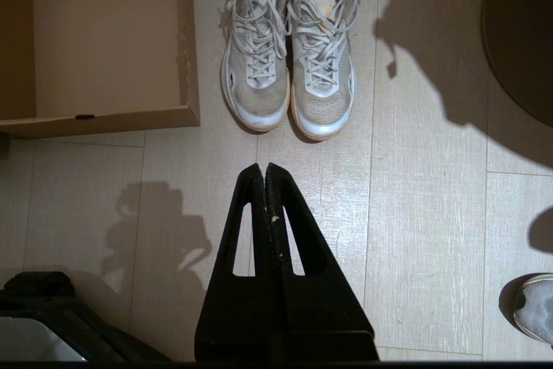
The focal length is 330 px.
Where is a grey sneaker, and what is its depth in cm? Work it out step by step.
Location: (538, 301)
Opposite edges: (538, 275), (538, 340)
Apparent size = 340 − 275 = 65 px
True size ≈ 10.3 cm
Distance = focal length × true size / apparent size = 330 × 10.3 / 65 = 52.3 cm
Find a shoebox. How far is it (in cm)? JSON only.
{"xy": [31, 68], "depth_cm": 60.8}
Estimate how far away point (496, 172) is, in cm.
58.1
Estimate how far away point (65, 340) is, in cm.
34.3
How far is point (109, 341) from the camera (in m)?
0.389
